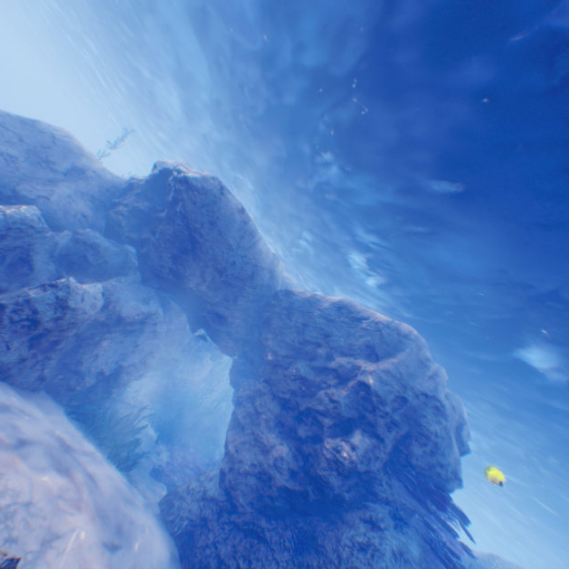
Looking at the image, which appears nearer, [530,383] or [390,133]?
[390,133]

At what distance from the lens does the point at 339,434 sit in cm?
773

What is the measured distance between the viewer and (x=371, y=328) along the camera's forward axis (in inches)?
359

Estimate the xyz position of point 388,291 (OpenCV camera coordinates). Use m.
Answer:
(5.20, 0.35, 14.44)

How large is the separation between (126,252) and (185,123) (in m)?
13.8

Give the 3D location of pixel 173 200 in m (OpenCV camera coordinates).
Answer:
(-3.33, -2.53, 8.68)

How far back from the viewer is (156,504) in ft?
28.3

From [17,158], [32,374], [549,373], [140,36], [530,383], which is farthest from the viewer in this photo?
[140,36]

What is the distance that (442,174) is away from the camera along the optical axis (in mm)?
7875

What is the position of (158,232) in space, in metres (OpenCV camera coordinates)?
(-3.88, -1.63, 8.93)

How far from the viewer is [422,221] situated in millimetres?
9595

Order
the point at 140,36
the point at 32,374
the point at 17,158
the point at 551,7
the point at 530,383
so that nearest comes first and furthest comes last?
the point at 551,7 < the point at 32,374 < the point at 17,158 < the point at 530,383 < the point at 140,36

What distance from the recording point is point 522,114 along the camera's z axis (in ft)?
18.8

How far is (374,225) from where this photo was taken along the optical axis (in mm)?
11682

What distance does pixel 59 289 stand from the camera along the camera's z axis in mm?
6299

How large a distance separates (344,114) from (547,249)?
21.9 ft

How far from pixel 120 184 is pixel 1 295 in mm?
5597

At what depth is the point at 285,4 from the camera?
7918 millimetres

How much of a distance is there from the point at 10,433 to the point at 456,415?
1070cm

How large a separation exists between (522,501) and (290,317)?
2444cm

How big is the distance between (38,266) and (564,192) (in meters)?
12.2

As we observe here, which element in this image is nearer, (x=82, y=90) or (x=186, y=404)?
(x=186, y=404)

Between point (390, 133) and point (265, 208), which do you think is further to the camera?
point (265, 208)
